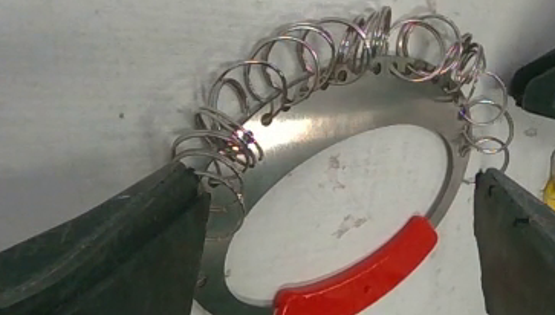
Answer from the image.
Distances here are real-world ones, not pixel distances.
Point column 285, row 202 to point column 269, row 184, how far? 0.4 inches
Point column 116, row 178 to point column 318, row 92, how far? 2.8 inches
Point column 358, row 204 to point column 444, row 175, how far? 1.9 inches
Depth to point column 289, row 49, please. Approximately 8.2 inches.
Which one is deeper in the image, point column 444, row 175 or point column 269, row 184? Farther: point column 444, row 175
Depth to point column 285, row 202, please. That's 8.8 inches.
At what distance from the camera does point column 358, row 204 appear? The camera is 9.6 inches from point column 358, row 204.
